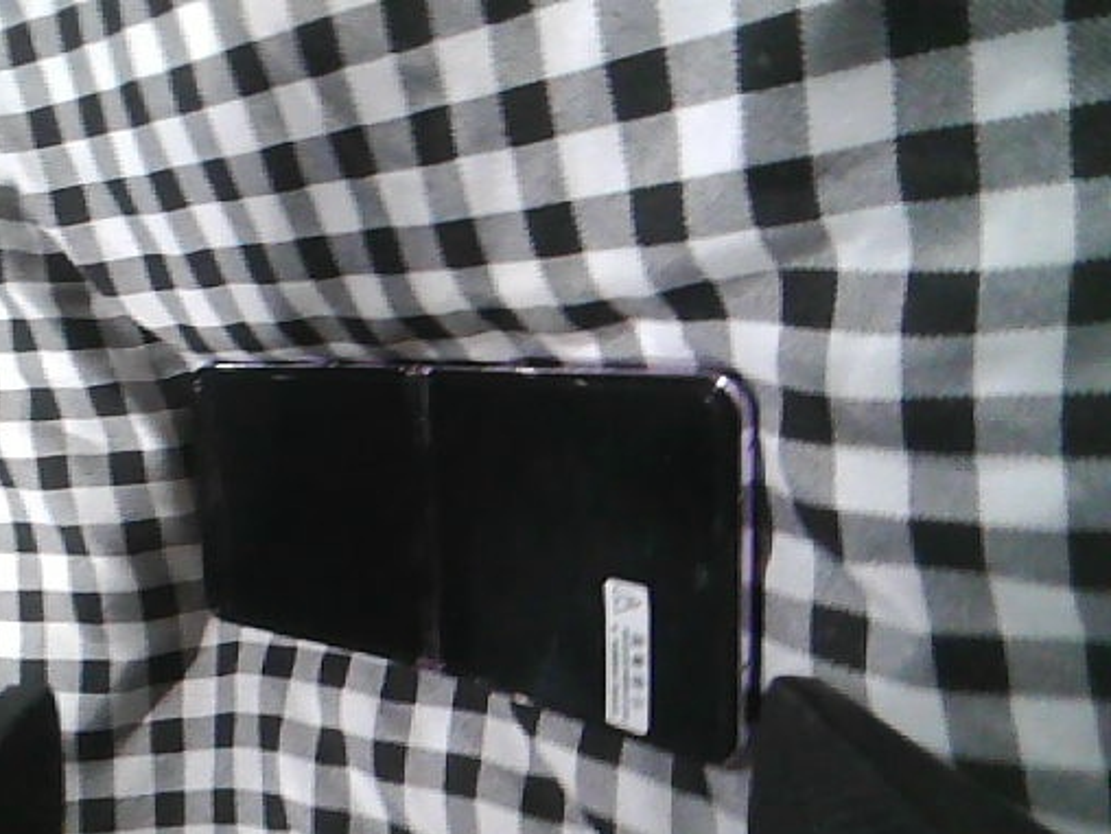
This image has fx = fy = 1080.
Q: I need the width of the phone at (480, 550). [cm] Answer in JSON.
A: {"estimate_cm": 7.4}
Q: How far does the checked bed at (370, 198) sit from the phone at (480, 550)? [cm] Answer in JSON.
A: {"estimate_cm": 8.3}
Q: Could you estimate how far the checked bed at (370, 198) is from the camera? [cm] Answer in JSON.
A: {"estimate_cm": 22.1}
Q: Depth of the phone at (480, 550) from the viewer? [cm] Answer in JSON.
A: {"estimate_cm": 25.1}
